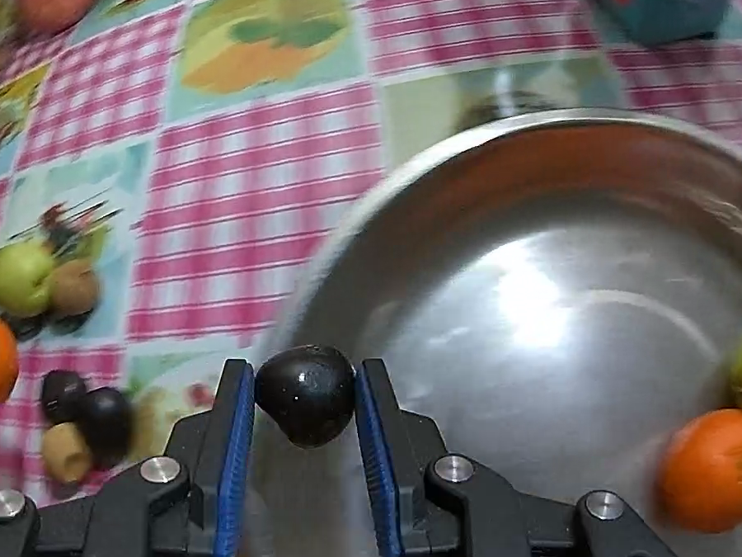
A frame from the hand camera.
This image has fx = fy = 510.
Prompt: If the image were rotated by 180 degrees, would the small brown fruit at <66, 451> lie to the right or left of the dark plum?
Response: Right

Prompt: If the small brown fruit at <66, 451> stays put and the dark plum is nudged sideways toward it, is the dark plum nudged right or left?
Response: Left

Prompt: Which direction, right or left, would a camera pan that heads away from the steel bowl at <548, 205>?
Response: Left

